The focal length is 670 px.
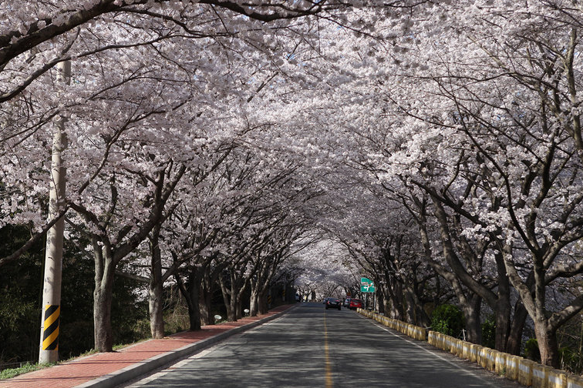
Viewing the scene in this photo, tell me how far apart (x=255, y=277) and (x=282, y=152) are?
35.4m

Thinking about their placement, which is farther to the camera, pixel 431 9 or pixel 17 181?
pixel 17 181

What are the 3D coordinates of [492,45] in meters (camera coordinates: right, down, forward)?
(4.41, -3.26, 14.44)

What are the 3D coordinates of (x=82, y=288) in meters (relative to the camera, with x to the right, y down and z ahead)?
(-10.86, 4.91, 35.41)

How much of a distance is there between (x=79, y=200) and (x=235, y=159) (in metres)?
12.2

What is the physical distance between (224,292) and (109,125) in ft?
112

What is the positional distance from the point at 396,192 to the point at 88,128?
12.8m

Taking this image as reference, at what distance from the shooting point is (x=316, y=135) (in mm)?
26098

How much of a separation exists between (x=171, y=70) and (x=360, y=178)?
18.0 metres

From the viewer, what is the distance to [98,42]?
42.3 ft

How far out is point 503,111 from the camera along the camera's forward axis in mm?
16332

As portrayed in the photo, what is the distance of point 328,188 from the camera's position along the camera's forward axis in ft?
120

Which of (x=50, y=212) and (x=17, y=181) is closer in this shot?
(x=50, y=212)

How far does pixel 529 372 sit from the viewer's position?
13.8 meters

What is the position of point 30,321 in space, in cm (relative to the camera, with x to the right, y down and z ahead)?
(-1132, 553, 2963)

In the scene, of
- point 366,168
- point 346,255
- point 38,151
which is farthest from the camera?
point 346,255

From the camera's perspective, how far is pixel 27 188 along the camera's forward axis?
18222mm

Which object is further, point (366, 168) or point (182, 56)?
point (366, 168)

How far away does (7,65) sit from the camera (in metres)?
13.0

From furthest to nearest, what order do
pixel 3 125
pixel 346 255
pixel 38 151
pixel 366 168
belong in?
1. pixel 346 255
2. pixel 366 168
3. pixel 38 151
4. pixel 3 125

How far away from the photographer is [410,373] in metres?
15.1

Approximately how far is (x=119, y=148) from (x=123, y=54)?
4.60 meters

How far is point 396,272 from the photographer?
40702 mm
